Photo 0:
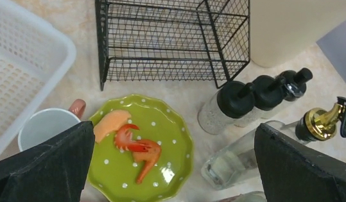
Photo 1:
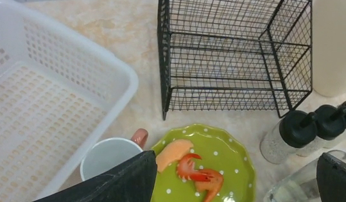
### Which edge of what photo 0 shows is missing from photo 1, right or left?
Right.

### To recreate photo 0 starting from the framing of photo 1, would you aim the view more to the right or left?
Right.

